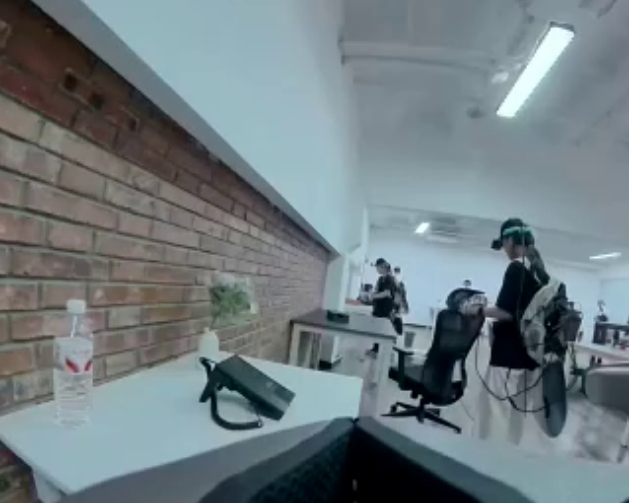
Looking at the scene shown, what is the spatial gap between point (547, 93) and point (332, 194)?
246.5 cm

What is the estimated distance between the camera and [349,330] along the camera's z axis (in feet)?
7.347

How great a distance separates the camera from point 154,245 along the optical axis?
2.645 ft

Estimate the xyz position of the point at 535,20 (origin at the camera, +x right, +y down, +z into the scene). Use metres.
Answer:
(1.461, -1.646, 1.464)

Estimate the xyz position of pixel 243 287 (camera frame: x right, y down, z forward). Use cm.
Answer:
(-22.6, 11.1, 93.7)

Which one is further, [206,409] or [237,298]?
[237,298]

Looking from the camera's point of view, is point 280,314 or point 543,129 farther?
point 543,129

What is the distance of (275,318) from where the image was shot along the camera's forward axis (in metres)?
1.906

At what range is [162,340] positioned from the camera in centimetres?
86.0

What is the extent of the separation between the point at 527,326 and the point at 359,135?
2943 millimetres

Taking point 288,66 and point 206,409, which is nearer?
point 206,409

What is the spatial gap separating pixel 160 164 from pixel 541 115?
3.719m

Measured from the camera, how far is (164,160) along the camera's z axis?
0.804 metres

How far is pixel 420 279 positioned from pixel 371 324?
7.069 feet

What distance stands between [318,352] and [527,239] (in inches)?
99.90

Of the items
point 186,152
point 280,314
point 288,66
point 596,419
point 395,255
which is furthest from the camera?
point 395,255

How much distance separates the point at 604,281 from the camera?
3362 mm

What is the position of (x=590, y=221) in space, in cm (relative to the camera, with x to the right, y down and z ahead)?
(337.1, -43.2, 280.0)

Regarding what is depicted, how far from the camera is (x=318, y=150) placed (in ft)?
6.149

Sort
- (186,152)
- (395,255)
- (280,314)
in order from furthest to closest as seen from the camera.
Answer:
(395,255) > (280,314) > (186,152)

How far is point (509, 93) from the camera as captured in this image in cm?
215.6

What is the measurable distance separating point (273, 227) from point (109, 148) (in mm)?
1113

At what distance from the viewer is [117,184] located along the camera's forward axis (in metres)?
0.653
